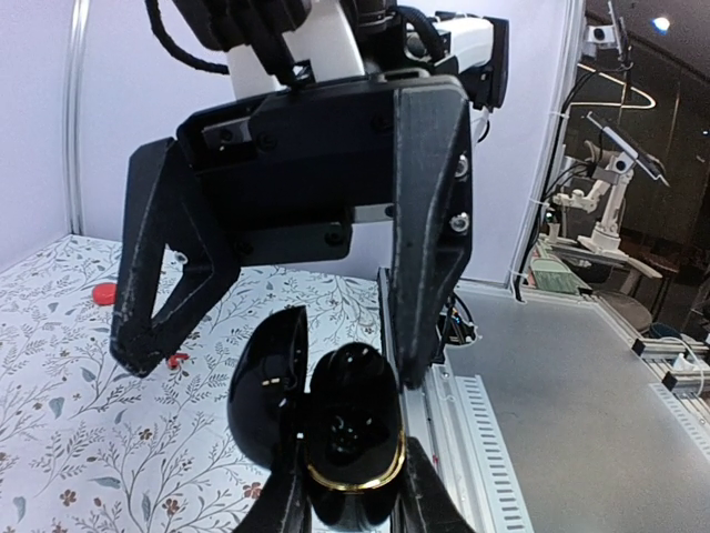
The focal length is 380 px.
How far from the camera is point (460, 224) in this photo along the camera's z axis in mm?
120

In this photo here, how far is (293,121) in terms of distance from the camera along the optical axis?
11.5 cm

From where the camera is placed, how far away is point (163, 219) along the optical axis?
0.110 meters

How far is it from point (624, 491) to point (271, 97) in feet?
1.586

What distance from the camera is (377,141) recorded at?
117 millimetres

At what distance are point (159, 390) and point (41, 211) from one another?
1.910 ft

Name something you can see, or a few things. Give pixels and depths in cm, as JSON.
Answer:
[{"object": "desk", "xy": [68, 444], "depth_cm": 26.3}, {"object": "red earbud", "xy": [103, 293], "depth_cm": 50.7}, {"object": "black charging case", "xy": [353, 426], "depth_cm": 7.9}]

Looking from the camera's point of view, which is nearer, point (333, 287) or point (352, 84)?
point (352, 84)

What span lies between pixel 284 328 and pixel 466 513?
303 mm

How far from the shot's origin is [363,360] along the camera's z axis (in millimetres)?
101

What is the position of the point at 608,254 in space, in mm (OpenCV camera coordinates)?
(875, -22, 1089)

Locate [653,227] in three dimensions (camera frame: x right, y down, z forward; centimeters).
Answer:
(362.8, -41.2, 353.4)

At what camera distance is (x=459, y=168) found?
10.7cm

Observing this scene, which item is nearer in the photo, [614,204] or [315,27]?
[315,27]

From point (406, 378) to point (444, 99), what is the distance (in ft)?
0.244

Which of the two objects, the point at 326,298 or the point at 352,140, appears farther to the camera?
the point at 326,298

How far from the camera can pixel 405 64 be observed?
20.9cm

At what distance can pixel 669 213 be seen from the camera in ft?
11.354
